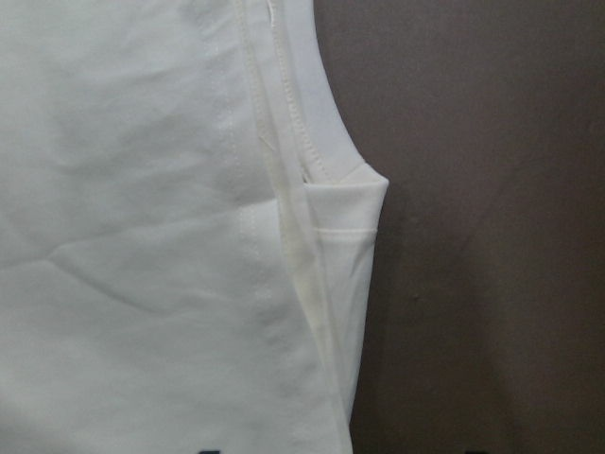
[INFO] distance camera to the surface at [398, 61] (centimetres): 20.6
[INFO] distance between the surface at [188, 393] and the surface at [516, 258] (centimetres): 15.7
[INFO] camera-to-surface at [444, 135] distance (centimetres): 20.1
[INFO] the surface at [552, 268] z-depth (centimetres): 19.1
